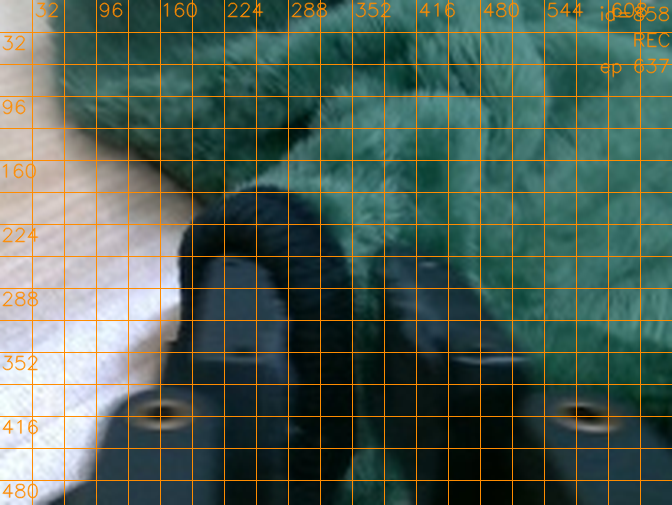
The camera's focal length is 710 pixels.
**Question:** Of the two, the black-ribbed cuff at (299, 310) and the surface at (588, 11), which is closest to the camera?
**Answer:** the black-ribbed cuff at (299, 310)

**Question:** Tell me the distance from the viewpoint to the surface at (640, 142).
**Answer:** about 137 millimeters

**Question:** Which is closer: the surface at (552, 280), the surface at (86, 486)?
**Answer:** the surface at (86, 486)

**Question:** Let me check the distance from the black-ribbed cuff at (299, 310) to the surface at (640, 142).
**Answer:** about 80 millimeters

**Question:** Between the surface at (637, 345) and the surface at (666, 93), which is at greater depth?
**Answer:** the surface at (666, 93)

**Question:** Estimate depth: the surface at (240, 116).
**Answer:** about 121 millimeters

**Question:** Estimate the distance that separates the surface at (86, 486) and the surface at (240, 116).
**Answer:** about 76 millimeters

